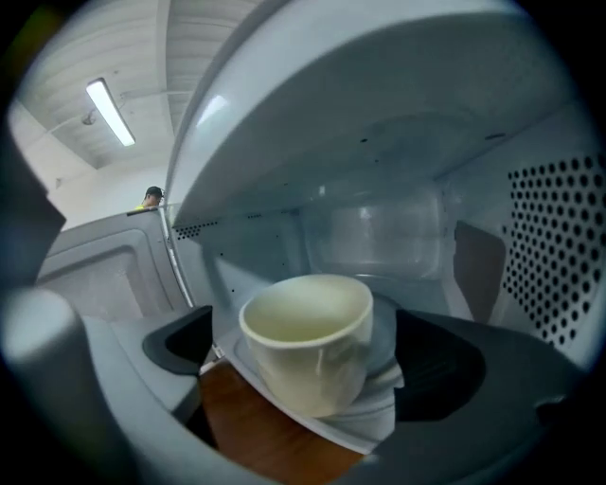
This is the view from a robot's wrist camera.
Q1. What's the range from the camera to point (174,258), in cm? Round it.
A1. Roughly 13 centimetres.

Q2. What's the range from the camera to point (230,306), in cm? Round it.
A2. Roughly 20 centimetres.

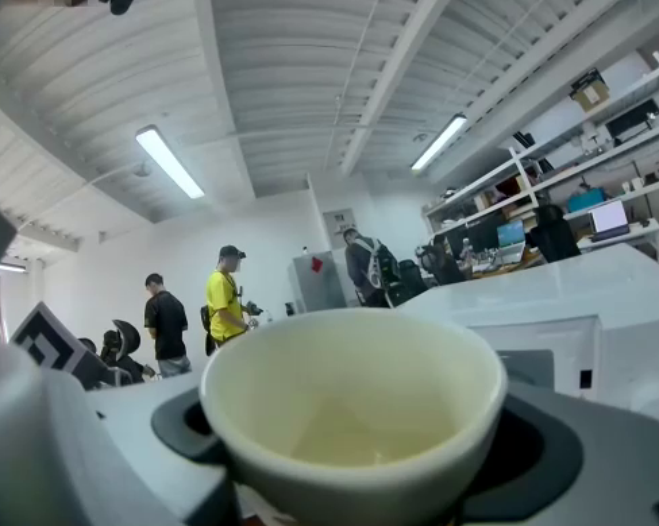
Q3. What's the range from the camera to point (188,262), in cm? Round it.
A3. Roughly 272 centimetres.

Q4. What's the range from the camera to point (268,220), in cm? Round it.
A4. Roughly 304 centimetres.

